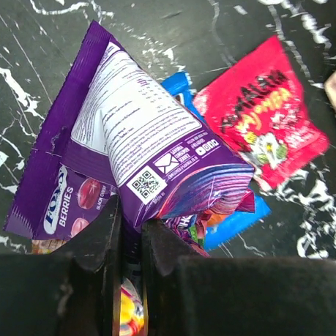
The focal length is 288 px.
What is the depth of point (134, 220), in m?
0.110
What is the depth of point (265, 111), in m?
0.229
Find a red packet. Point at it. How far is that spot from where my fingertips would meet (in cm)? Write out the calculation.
Where the fingertips would meet: at (132, 205), depth ≈ 14.9 cm
Red packet: at (265, 116), depth ≈ 23.0 cm
Forward = object depth - fingertip depth = 23.0 - 14.9 = 8.1 cm
Right of the fingertips ≈ 10.7 cm
Down from the fingertips ≈ -6.1 cm
Straight-line distance = sqrt(forward^2 + right^2 + down^2) = sqrt(8.1^2 + 10.7^2 + (-6.1)^2) = 14.7 cm
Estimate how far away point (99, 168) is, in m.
0.142
